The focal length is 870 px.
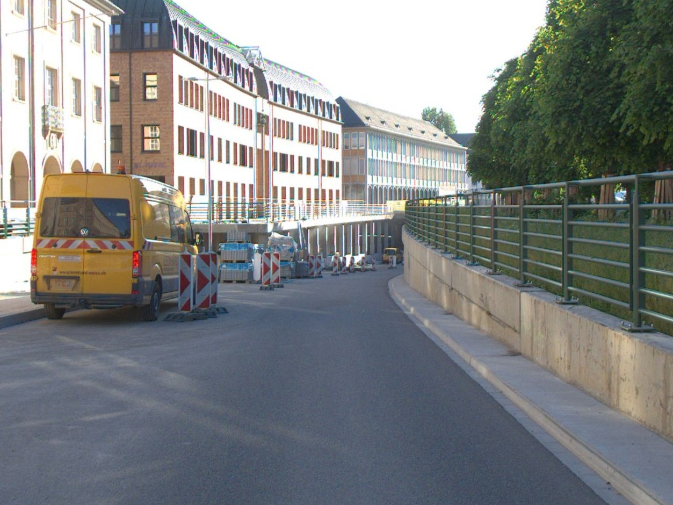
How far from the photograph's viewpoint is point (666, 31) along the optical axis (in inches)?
791

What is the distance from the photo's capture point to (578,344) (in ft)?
27.6

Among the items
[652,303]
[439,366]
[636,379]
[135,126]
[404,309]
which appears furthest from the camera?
[135,126]

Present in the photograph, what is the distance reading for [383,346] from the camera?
12.3 meters

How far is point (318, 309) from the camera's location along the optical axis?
18735mm

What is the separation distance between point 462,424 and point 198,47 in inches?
2703

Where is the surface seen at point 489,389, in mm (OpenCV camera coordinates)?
(1516, 1297, 8742)

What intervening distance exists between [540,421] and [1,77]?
3765 cm

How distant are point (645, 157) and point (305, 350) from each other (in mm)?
18361

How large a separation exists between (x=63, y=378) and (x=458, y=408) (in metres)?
4.20

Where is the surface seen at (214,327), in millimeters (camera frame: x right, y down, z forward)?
(-2050, 1195, 14526)

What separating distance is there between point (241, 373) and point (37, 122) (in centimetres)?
3739

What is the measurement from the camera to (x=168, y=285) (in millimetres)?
16619

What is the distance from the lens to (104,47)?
53239 mm

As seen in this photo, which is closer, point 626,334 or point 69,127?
point 626,334

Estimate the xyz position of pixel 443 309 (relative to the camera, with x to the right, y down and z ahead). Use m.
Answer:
(2.11, 1.07, 17.20)

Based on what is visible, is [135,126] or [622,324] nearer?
[622,324]

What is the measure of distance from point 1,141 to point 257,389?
114 feet

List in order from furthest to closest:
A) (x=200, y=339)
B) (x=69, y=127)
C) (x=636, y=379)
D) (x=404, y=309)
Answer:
(x=69, y=127) > (x=404, y=309) > (x=200, y=339) > (x=636, y=379)

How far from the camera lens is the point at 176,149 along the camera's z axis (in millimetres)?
66011

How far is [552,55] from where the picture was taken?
3297cm

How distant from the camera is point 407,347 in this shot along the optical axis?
39.8 feet

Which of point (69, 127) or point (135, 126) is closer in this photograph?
point (69, 127)
